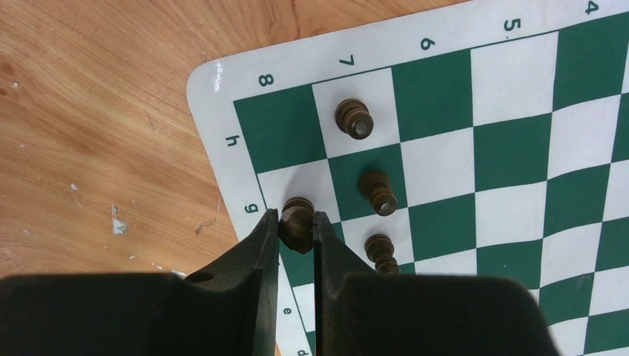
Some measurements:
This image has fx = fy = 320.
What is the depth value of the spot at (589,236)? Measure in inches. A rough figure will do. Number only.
7
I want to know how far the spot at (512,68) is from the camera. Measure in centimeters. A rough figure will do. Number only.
15
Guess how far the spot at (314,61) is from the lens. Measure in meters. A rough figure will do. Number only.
0.14
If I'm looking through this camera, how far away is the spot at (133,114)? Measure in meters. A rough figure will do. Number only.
0.15
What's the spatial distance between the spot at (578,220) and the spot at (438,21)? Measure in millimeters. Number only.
143
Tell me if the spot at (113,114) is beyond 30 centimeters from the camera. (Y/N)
N.
